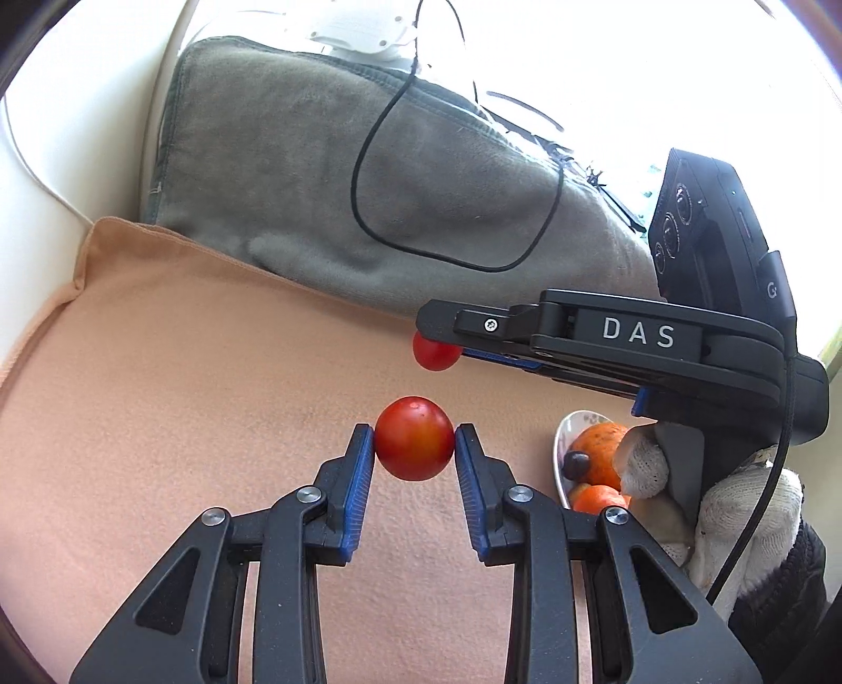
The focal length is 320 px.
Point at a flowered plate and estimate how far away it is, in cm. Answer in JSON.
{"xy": [561, 437], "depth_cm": 24.9}
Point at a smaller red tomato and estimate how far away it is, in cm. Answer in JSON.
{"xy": [434, 356], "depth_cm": 15.8}
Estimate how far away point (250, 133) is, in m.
0.18
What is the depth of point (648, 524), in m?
0.09
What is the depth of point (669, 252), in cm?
10.3
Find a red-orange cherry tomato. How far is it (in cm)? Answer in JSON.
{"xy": [413, 441], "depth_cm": 10.7}
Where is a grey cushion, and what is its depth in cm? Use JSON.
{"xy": [369, 183], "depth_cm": 21.2}
